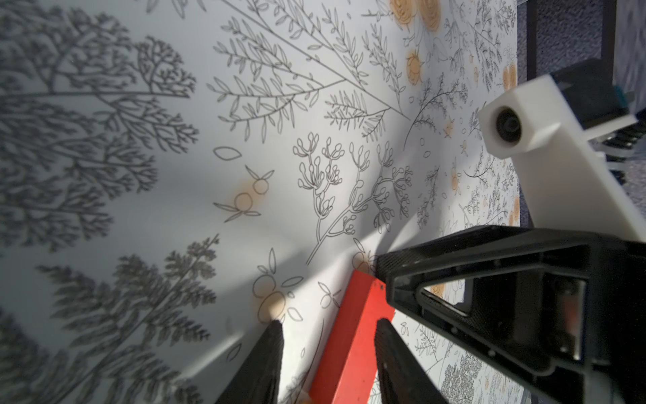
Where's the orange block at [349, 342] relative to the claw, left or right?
Right, that's it.
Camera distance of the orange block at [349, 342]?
110mm.
